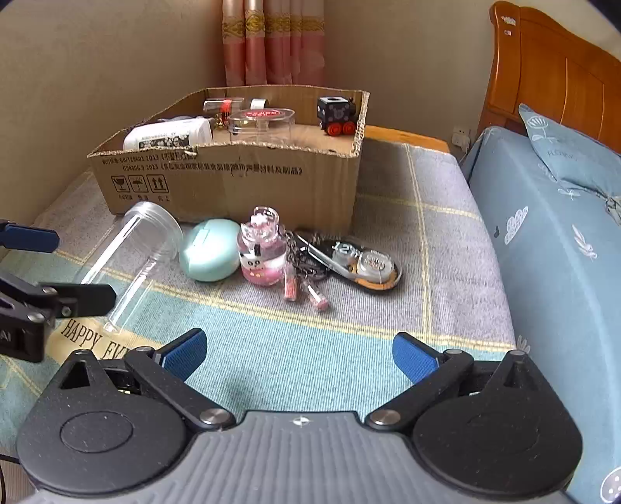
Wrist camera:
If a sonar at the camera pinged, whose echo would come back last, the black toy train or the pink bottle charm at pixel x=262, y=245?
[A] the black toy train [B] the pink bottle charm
[A] the black toy train
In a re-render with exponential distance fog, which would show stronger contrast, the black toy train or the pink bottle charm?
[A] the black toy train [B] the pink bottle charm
[B] the pink bottle charm
